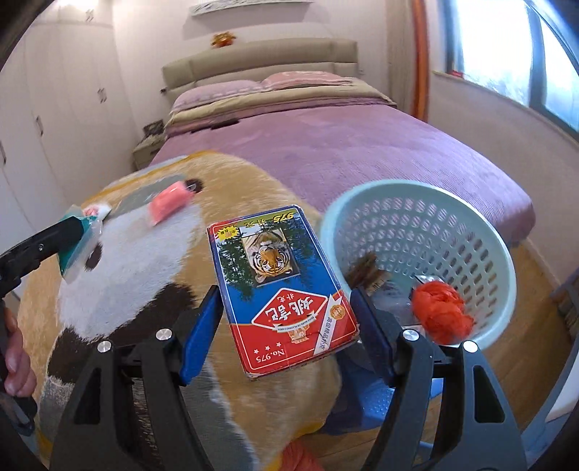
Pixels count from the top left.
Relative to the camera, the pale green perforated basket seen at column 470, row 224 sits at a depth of 0.26 meters.
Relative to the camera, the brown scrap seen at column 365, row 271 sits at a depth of 0.38 meters.
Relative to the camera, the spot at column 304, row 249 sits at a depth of 0.12 meters.
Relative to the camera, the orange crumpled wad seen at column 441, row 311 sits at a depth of 0.24 meters.
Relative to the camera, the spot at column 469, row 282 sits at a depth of 0.26 meters.
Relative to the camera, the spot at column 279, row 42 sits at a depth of 1.49 meters.
